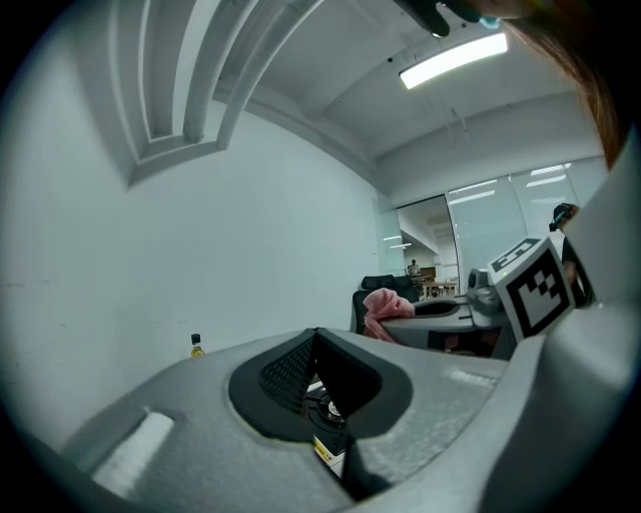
Can you tell me which is farther away, the point at column 297, row 318 or the point at column 227, row 248? Tell me briefly. Answer: The point at column 297, row 318, by depth.
what is distance between the point at column 420, row 352 and the point at column 297, row 318
Tell me briefly. Answer: Around 113 centimeters.
Find the distance between the point at column 228, row 261 and the camera. Tell me briefly. Answer: The camera is 83 centimeters from the point at column 228, row 261.
Along the optical axis, what's the offset from the point at column 239, row 218 to the point at column 279, row 124? Tell me briefly. Answer: Something like 34 centimeters.
Give me the direct distance from the point at column 228, row 261 to the point at column 239, row 218. Tell me briefly. Answer: Estimated: 28 centimeters.
How far back from the point at column 420, row 352 is the point at column 327, row 323 along the optical axis? Tell me briefly. Answer: That's about 120 centimeters.
